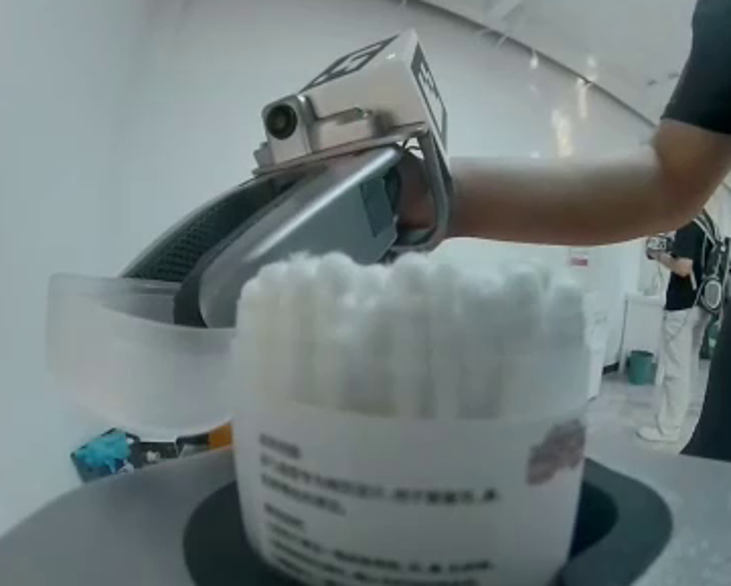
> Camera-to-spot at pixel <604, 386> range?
2.05 m
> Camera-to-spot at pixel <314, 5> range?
1.38 m
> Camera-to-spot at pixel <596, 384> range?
1.93 m
